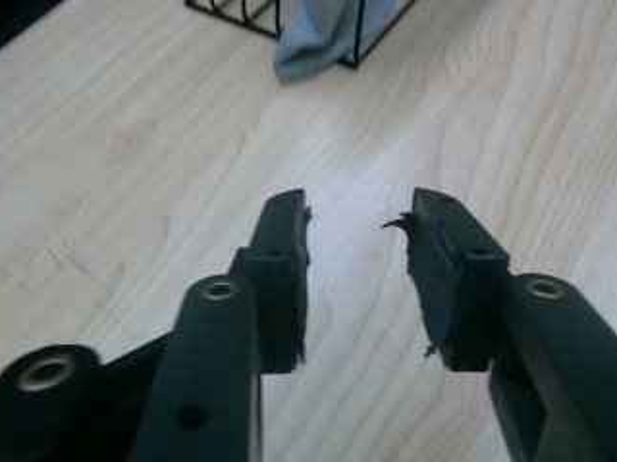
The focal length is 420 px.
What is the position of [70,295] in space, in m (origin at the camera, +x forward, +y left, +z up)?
(0.220, 0.122, -0.033)

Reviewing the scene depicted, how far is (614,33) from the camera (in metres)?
0.226

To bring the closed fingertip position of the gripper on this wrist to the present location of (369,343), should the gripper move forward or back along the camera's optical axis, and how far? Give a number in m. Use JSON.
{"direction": "forward", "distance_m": 0.065}

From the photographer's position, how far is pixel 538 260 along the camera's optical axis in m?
0.176

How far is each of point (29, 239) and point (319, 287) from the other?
0.566 ft

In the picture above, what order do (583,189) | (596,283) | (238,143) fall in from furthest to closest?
1. (238,143)
2. (583,189)
3. (596,283)

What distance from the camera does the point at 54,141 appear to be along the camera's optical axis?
0.922 ft

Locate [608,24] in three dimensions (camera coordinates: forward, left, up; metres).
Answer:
(0.230, -0.172, 0.119)

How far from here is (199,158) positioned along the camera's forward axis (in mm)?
246

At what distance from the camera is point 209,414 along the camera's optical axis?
2.02 inches

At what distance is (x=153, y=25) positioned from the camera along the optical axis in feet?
1.056

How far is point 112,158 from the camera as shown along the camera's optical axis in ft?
0.858

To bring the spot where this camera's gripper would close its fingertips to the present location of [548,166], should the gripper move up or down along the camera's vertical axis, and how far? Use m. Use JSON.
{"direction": "up", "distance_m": 0.033}

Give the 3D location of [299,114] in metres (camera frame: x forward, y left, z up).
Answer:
(0.246, 0.005, 0.068)

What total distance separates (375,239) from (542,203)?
80 mm

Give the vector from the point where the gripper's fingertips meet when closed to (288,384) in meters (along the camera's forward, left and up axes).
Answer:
(0.064, 0.024, -0.062)

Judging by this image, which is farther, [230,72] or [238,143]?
[230,72]

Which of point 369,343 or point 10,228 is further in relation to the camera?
point 10,228

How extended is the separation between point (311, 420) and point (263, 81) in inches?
7.85

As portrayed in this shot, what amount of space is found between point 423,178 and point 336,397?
0.112 metres

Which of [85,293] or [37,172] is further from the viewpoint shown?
[37,172]

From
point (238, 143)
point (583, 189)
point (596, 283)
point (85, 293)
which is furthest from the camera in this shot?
point (238, 143)

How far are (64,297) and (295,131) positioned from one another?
0.493 ft

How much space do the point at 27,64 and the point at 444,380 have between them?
1.214 ft

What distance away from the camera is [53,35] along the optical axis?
34.5 centimetres

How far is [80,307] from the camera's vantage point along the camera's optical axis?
215mm

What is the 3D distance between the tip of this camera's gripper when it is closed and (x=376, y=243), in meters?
0.087
